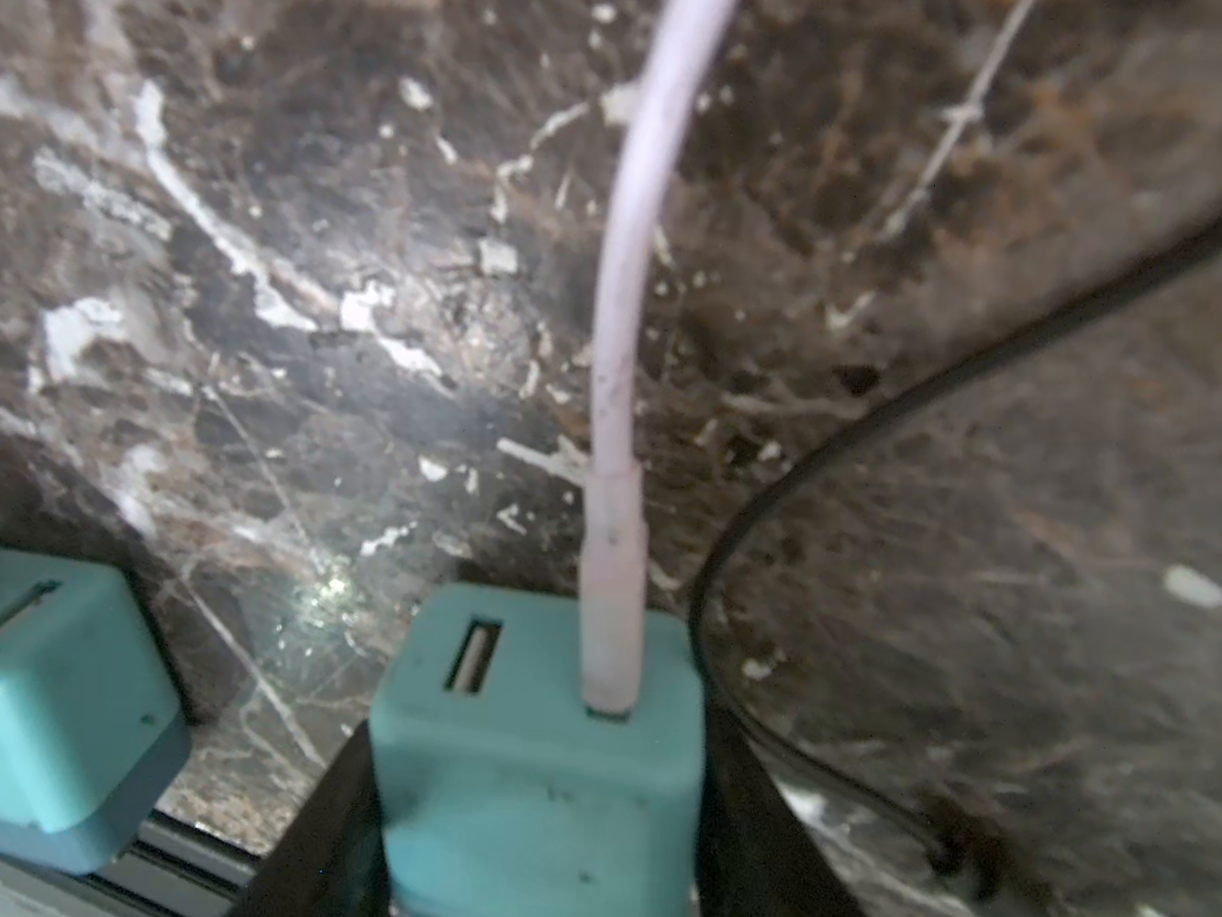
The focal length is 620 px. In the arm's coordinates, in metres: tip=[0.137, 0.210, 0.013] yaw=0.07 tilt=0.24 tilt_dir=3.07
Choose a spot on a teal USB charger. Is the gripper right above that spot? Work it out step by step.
Teal USB charger: pixel (538, 802)
Where the gripper would land: (547, 746)
Gap right in the picture ≈ 0.003 m
Gap up in the picture ≈ 0.016 m (measured parallel to the ground, though from here the point appears below the landing spot)
Picture right, in the arm's axes = (cos(yaw), sin(yaw)) = (cos(0.07), sin(0.07)) = (0.998, 0.070)
Picture up, in the arm's axes = (-sin(yaw), cos(yaw)) = (-0.070, 0.998)
Move = gap right × picture right + gap up × picture up = 0.003 × (0.998, 0.070) + 0.016 × (-0.070, 0.998) = (0.002, 0.016) m
New position = tip + move = (0.137, 0.210) + (0.002, 0.016) = (0.139, 0.226) m
Distance to move = √(0.002² + 0.016²) = 0.016 m
Lined up (within 0.02 m)? 0.016 < 0.02, so yes
